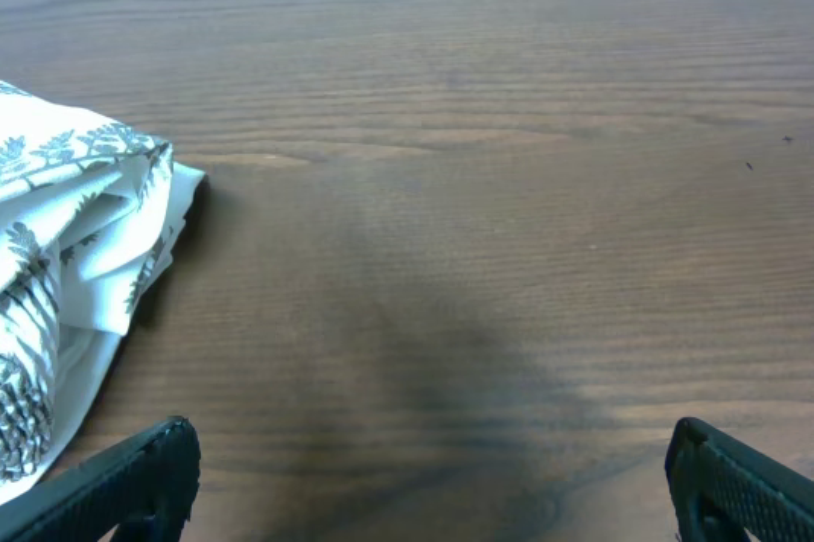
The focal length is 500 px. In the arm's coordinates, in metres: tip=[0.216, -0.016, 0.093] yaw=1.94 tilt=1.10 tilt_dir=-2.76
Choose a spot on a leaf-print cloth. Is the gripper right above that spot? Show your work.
Leaf-print cloth: at (64, 191)
Spot straight below the gripper: (428, 533)
Offset right in the picture ~ -0.118 m
Offset up in the picture ~ 0.086 m
Picture right, in the arm's axes = (cos(yaw), sin(yaw)) = (cos(1.94), sin(1.94)) = (-0.361, 0.933)
Picture up, in the arm's axes = (-sin(yaw), cos(yaw)) = (-0.933, -0.361)
Move = offset right * picture right + offset up * picture up = -0.118 * (-0.361, 0.933) + 0.086 * (-0.933, -0.361) = (-0.038, -0.141) m
Target = tip + move = (0.216, -0.016) + (-0.038, -0.141) = (0.178, -0.157) m
Length of the move = sqrt((-0.038)**2 + (-0.141)**2) = 0.146 m
Lined up (within 0.02 m)? 0.146 >= 0.02, so no
